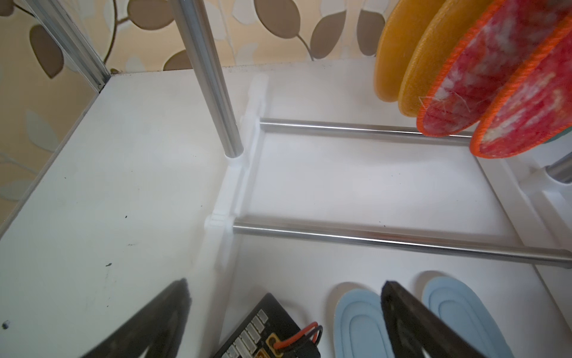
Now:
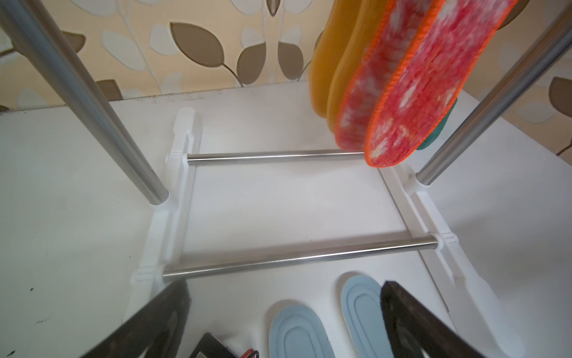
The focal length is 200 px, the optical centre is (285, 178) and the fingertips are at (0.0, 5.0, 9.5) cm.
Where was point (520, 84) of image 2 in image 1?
out of view
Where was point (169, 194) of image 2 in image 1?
[243, 150]
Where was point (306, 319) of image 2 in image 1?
[377, 310]
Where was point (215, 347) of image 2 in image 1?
[276, 309]
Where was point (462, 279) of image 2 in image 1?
out of view
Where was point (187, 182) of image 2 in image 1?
[258, 143]
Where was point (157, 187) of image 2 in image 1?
[236, 141]
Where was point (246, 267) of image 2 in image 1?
[314, 236]
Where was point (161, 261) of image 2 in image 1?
[232, 212]
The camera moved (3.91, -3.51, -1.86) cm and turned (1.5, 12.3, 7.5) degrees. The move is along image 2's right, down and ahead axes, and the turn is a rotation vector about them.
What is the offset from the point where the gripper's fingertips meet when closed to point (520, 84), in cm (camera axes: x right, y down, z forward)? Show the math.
In image 1: out of view, so can't triangulate
Estimated depth: about 18.4 cm
Right of the camera: about 21.8 cm
Down from the camera: about -8.1 cm
From the fingertips = (right, down, depth) - fingertips = (21.8, -8.1, 18.4) - (0.0, 5.0, 9.5) = (21.8, -13.1, 8.9) cm
Between the fingers? no
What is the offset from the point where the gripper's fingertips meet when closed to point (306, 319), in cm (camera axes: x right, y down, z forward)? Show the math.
In image 1: (377, 310)
Lens distortion: small
Corrected for the turn = (377, 310) rotated by (-1.5, -12.3, -7.5) degrees = (345, 297)
Shift in x = 345 - 306 = 39 px
Pixels from centre = 345 - 285 = 60 px
Depth = (focal length * move right - pixels from centre * move ahead) / shift = (200 * 3.91 - 60 * (-1.86)) / 39 = (782 - (-111.6)) / 39 = 893.6 / 39 = 22.9 cm
Right of the camera: about 2.4 cm
Down from the camera: about 15.2 cm
From the fingertips = (right, down, depth) - fingertips = (2.4, 15.2, 22.9) - (0.0, 5.0, 9.5) = (2.4, 10.2, 13.4) cm
Between the fingers? no
